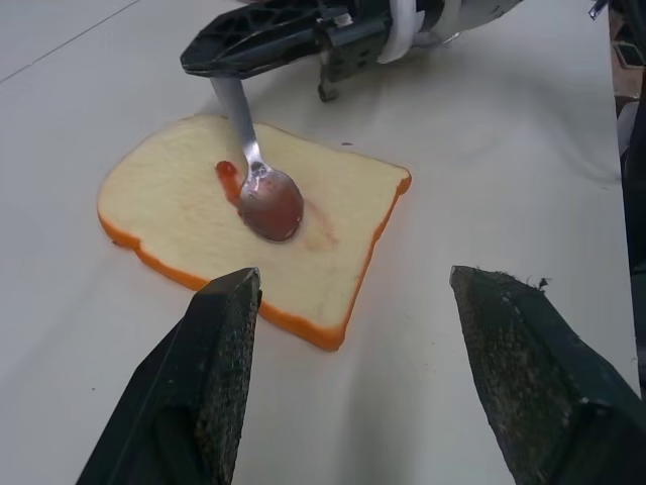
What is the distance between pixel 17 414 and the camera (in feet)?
0.46

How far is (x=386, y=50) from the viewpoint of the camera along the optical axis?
0.23 meters

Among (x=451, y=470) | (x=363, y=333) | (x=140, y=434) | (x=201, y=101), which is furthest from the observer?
(x=201, y=101)

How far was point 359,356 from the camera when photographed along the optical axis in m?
0.16

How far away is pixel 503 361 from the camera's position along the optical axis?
7.6cm

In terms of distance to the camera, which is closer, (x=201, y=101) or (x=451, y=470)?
(x=451, y=470)

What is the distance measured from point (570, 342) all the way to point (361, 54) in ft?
0.66

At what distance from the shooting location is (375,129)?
24.9 cm

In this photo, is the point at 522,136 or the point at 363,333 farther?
the point at 522,136

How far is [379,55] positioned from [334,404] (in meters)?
0.19

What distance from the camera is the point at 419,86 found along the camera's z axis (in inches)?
11.14

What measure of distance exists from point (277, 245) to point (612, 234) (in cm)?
18.0

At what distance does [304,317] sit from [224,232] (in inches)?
2.21

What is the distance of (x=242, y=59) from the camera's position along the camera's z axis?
198 millimetres

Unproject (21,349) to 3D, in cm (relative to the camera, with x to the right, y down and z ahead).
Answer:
(-11.7, 3.9, 15.3)

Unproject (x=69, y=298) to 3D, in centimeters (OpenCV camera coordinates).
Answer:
(-10.7, 2.1, 16.8)

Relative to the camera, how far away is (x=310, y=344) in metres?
0.16

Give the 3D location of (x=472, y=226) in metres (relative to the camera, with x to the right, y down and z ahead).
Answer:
(0.078, -0.011, 0.210)

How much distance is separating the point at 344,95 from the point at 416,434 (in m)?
0.21

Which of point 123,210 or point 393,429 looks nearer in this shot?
point 393,429

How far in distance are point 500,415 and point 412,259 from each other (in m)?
0.12

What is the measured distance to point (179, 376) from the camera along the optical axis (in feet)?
0.20

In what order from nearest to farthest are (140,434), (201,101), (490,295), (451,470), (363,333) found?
(140,434), (490,295), (451,470), (363,333), (201,101)
